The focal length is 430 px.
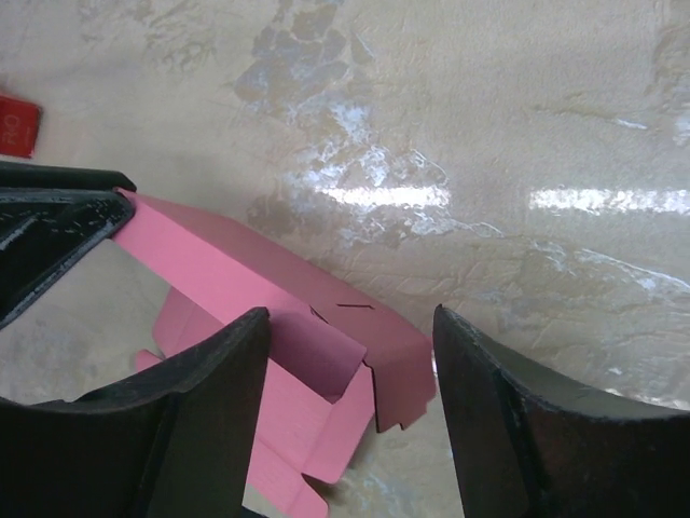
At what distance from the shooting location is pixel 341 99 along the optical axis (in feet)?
0.77

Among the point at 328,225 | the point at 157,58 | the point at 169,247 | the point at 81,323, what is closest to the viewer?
the point at 169,247

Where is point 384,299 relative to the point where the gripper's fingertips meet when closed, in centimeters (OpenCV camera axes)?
(1.8, 0.0, 7.3)

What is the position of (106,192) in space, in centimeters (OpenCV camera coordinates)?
(-11.1, -3.3, 18.9)

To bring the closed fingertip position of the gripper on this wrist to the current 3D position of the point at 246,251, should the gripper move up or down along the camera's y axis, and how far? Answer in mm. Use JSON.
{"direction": "up", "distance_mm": 24}

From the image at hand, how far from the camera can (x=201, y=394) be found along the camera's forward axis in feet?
0.27

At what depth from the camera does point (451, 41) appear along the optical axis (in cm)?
20.6

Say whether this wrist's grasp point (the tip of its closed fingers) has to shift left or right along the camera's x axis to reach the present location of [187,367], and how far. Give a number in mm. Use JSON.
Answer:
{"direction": "left", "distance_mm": 34}

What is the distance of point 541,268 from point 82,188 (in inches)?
8.39

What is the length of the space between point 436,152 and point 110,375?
299mm

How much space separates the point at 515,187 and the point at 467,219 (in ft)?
0.09

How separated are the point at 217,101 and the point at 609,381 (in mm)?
272

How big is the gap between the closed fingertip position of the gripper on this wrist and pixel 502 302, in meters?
0.08

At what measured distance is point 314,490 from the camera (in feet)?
0.79

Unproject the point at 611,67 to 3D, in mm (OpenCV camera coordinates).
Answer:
(108, -83, 175)

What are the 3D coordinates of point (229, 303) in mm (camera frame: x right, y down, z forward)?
(-48, 15, 163)

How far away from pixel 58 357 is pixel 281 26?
0.33 m

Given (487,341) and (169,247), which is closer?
(487,341)

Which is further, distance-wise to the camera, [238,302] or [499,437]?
[238,302]

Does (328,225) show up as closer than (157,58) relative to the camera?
Yes

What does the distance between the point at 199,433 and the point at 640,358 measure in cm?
17.1

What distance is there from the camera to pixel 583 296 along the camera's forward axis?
179 mm

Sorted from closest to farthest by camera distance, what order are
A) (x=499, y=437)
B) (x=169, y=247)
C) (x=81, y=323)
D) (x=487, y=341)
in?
(x=499, y=437)
(x=487, y=341)
(x=169, y=247)
(x=81, y=323)

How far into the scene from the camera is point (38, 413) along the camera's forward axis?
42 millimetres

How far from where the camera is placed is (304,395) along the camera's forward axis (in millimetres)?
238

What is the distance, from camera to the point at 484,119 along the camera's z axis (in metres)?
0.20

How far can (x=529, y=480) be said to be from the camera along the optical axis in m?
0.07
